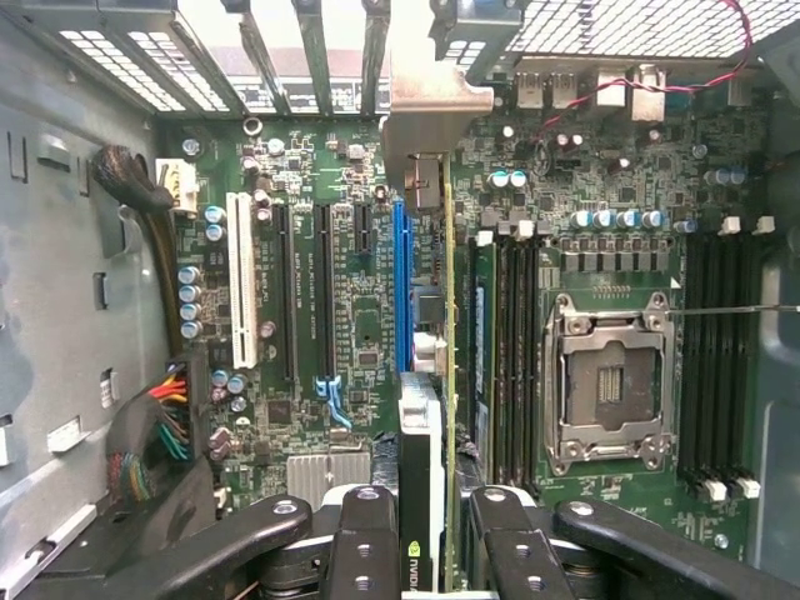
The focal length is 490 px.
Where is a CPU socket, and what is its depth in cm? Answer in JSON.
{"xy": [609, 359], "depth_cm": 27.2}
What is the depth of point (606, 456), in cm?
27.5
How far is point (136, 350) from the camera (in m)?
0.219
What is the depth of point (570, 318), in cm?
26.6
